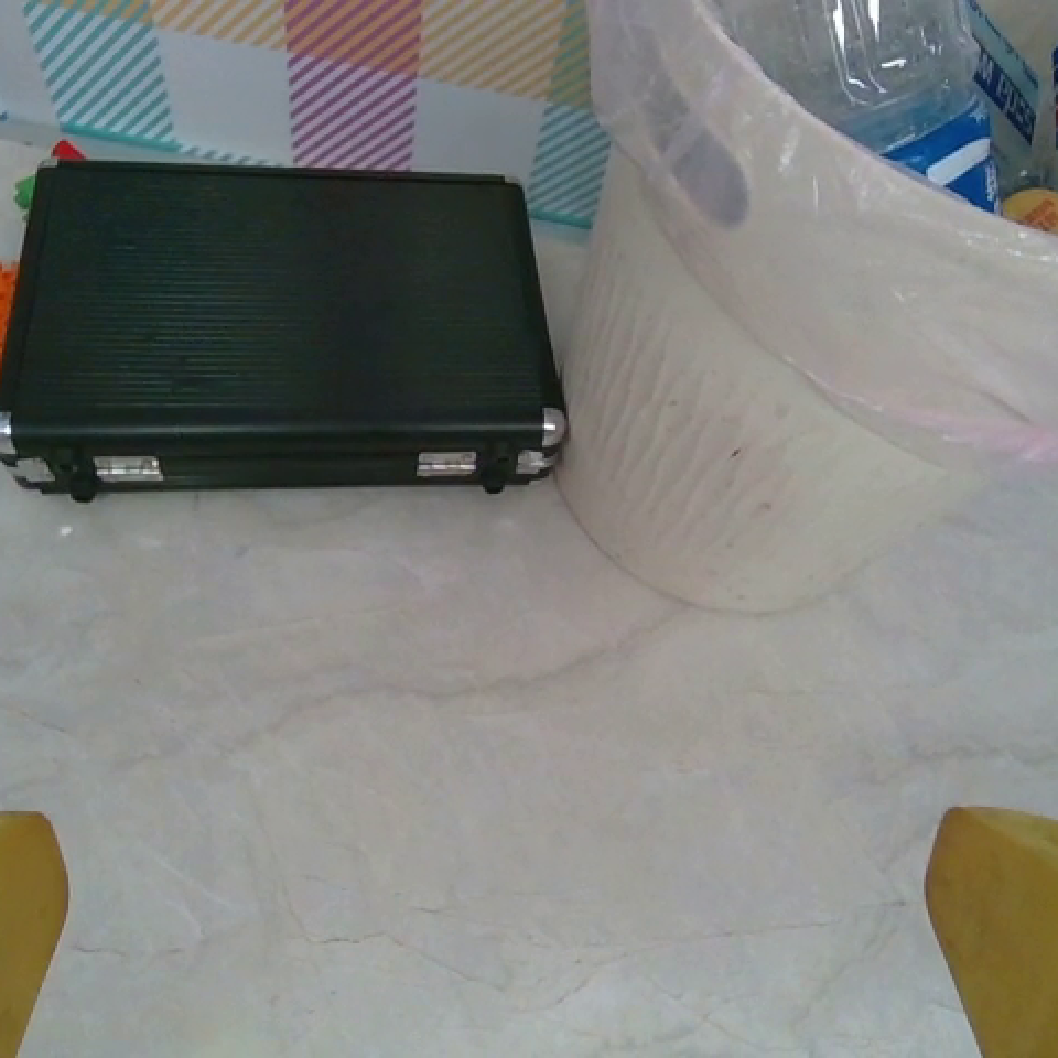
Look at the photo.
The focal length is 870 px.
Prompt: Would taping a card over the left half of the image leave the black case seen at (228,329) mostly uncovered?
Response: no

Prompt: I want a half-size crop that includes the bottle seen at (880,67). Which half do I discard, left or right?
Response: left

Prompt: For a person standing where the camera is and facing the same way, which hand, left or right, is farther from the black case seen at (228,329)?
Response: right

